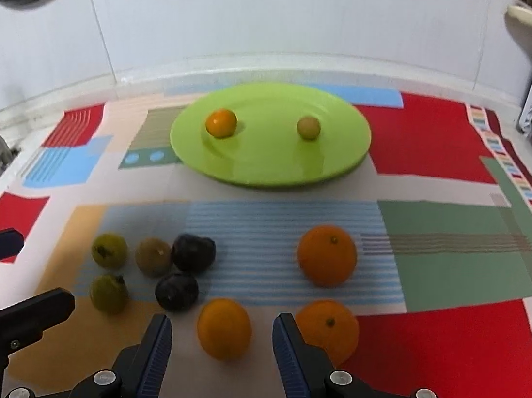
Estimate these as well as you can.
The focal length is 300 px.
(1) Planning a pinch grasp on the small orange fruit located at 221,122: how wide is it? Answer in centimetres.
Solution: 3.6 centimetres
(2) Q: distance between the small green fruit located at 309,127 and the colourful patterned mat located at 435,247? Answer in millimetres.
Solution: They're about 170 millimetres apart.
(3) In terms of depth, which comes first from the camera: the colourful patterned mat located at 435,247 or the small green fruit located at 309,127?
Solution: That's the colourful patterned mat.
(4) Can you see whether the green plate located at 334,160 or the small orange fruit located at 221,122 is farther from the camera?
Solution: The small orange fruit, it's more distant.
